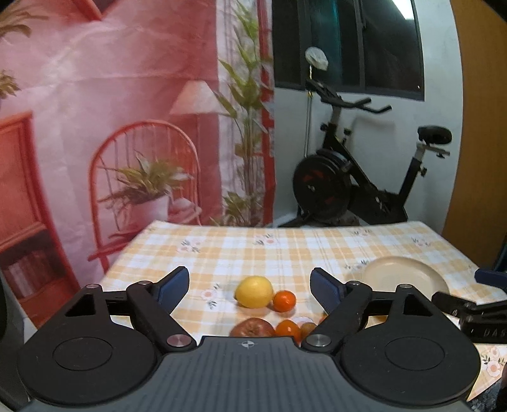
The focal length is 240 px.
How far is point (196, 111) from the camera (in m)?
0.762
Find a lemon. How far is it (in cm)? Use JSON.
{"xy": [254, 292], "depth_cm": 36.6}
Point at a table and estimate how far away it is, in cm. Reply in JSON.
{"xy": [285, 247], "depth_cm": 56.5}
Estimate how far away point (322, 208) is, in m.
1.586
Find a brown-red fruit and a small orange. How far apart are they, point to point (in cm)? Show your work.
Brown-red fruit: at (252, 328), depth ≈ 28.1 cm
Small orange: at (284, 300), depth ≈ 36.2 cm
Difference in the image plane ≈ 5.2 cm
Depth difference = 36.2 - 28.1 = 8.1 cm
Straight-line distance = √(difference in the image plane² + depth difference²) = √(5.2² + 8.1²) = 9.6 cm
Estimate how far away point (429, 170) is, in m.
1.157
